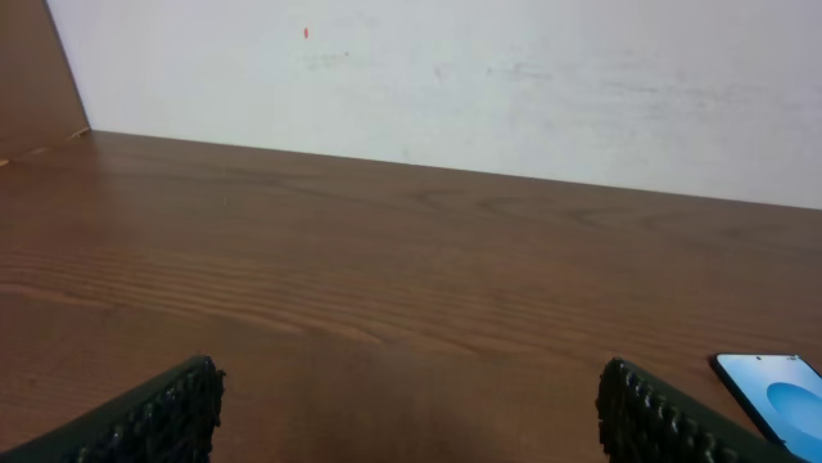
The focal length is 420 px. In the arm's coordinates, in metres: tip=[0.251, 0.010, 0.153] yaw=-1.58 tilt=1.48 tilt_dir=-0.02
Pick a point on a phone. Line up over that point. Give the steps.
Phone: pixel (777, 392)
Going straight down, the gripper lands: below the picture
Error right in the picture ≈ 0.280 m
Error up in the picture ≈ 0.133 m
Picture right, in the arm's axes = (cos(yaw), sin(yaw)) = (cos(-1.58), sin(-1.58)) = (-0.009, -1.000)
Picture up, in the arm's axes = (-sin(yaw), cos(yaw)) = (1.000, -0.009)
Move = error right * picture right + error up * picture up = 0.280 * (-0.009, -1.000) + 0.133 * (1.000, -0.009) = (0.130, -0.281) m
New position = tip + move = (0.251, 0.010) + (0.130, -0.281) = (0.381, -0.271) m
Distance to move = sqrt(0.130^2 + (-0.281)^2) = 0.310 m
Lined up before moving (within 0.02 m)? 0.310 >= 0.02, so no
